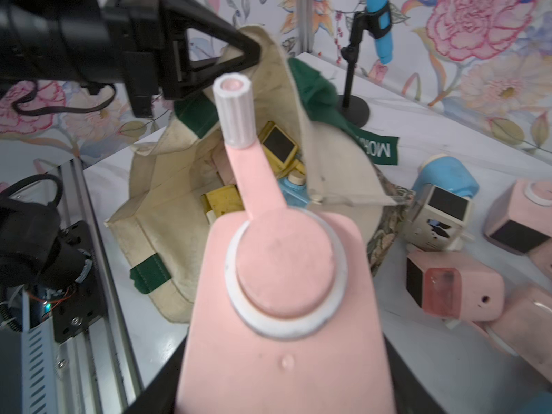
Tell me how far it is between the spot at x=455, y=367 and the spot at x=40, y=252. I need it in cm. 53.0cm
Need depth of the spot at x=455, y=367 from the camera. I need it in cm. 27.7cm
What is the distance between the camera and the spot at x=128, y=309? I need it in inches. 14.2in
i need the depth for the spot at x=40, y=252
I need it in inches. 11.9in
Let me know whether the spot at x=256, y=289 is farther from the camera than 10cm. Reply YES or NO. NO
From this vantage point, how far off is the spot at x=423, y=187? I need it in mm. 325mm
